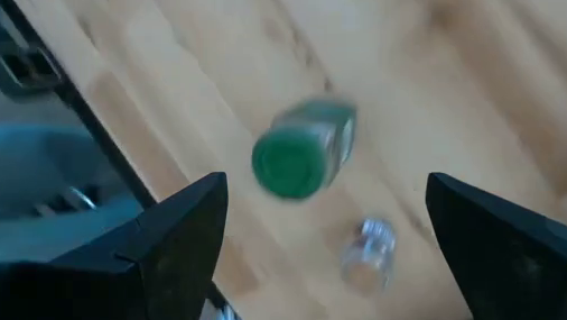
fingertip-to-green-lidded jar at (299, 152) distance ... 9 cm.
